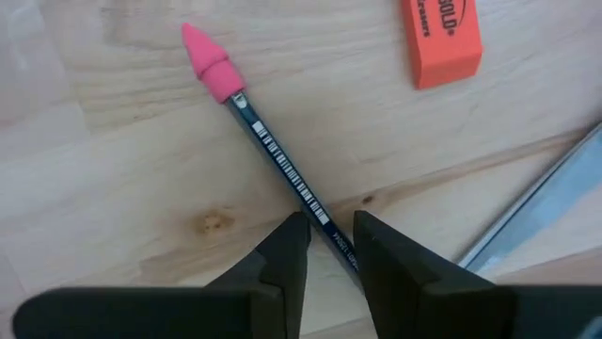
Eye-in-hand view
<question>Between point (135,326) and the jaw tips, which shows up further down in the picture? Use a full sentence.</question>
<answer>In the picture, point (135,326) appears further down.</answer>
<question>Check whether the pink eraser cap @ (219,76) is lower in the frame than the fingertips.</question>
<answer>No.</answer>
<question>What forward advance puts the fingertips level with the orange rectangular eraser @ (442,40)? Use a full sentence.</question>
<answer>In the pointing direction, the distance still to close between the jaws and the orange rectangular eraser @ (442,40) is 0.3 in.</answer>
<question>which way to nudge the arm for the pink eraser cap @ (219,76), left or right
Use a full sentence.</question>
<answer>Relative to the gripper, the pink eraser cap @ (219,76) is on the left.</answer>
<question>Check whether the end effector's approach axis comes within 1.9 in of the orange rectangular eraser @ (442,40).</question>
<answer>no</answer>
